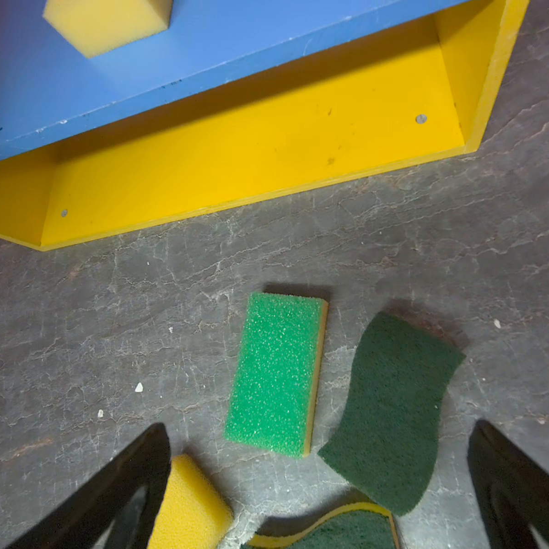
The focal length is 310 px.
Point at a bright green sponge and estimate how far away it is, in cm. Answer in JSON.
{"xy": [277, 373], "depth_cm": 24.8}
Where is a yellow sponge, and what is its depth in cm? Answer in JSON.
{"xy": [190, 508], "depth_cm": 23.3}
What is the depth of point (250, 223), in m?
0.318
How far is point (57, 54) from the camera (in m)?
0.232
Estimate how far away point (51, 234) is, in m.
0.380
